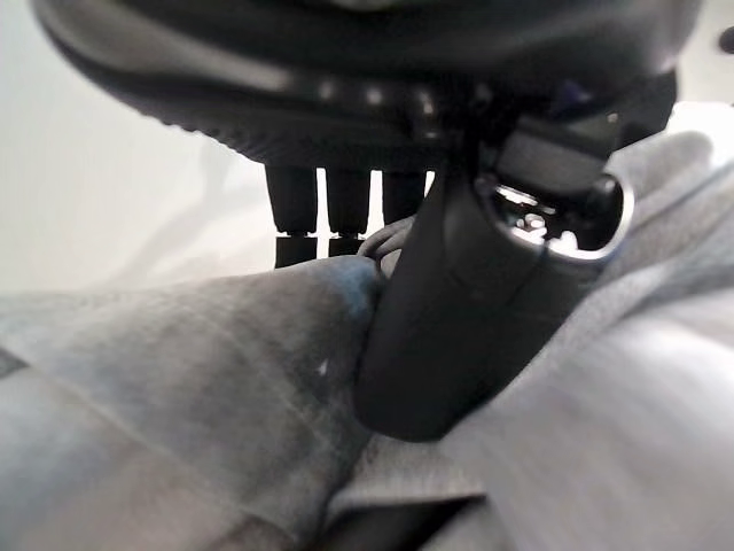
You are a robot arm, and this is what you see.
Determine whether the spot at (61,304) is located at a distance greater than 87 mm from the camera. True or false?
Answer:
False
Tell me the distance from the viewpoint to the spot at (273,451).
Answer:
63 mm
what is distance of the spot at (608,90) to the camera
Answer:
49 mm
